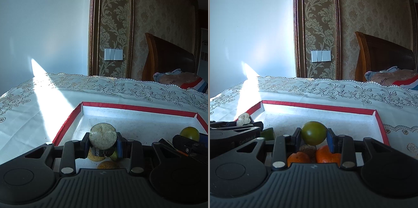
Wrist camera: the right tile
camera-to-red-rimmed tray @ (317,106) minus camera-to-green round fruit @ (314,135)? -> 16.8 centimeters
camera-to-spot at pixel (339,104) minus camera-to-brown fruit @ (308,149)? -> 19.5 centimeters
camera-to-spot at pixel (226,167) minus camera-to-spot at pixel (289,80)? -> -56.4 centimeters
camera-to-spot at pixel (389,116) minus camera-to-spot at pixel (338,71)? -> -73.1 centimeters
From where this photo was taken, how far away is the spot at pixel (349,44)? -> 101.3 centimeters
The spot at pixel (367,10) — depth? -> 93.1 centimeters
